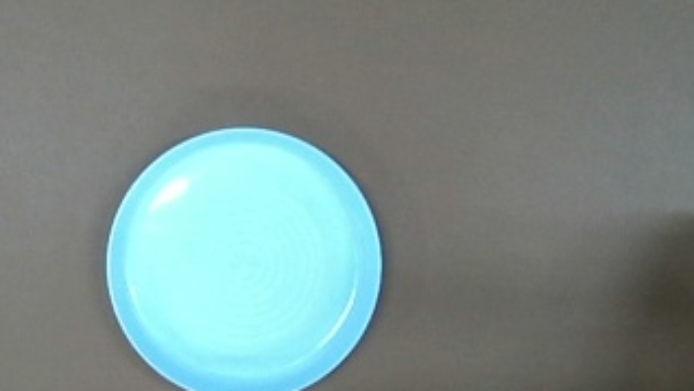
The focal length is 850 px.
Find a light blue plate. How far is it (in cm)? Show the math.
Pixel: (241, 239)
Opposite edges: (108, 265), (380, 265)
Apparent size = 380 - 108 = 272 px
Real size: about 18.6 cm
Distance from the camera = focal length * real size / apparent size = 850 * 18.6 / 272 = 58.1 cm
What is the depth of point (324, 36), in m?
0.581
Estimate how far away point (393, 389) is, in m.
0.599
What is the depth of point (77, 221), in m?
0.589
